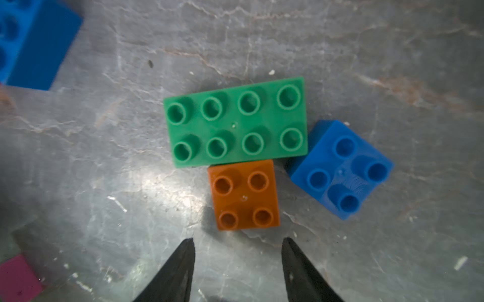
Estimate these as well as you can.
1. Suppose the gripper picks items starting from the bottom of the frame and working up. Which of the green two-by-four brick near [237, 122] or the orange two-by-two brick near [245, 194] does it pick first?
the orange two-by-two brick
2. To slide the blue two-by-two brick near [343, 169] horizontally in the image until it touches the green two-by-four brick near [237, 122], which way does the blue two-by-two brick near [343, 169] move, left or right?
left
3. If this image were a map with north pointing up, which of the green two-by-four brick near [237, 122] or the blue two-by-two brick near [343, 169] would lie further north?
the green two-by-four brick
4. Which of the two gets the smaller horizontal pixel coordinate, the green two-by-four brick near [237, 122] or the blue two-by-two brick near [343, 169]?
the green two-by-four brick
